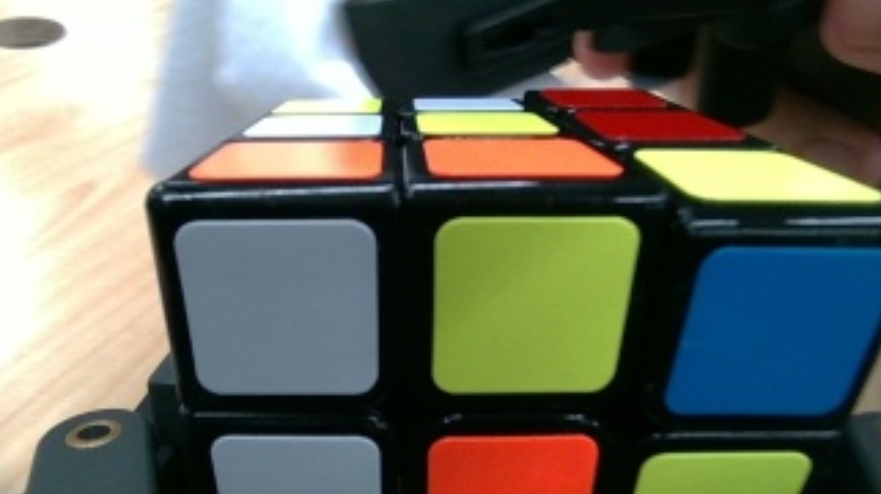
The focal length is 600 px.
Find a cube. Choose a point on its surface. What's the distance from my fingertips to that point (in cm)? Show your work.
Where the fingertips would meet: at (448, 344), depth ≈ 11.2 cm
Cube: at (528, 322), depth ≈ 5.6 cm
Forward = object depth - fingertip depth = 5.6 - 11.2 = -5.6 cm
Right of the fingertips ≈ 0.2 cm
Down from the fingertips ≈ -0.5 cm
Distance = √(forward² + right² + down²) = √((-5.6)² + 0.2² + (-0.5)²) = 5.6 cm
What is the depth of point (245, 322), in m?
0.058
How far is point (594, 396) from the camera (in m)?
0.060
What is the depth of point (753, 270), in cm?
5.2
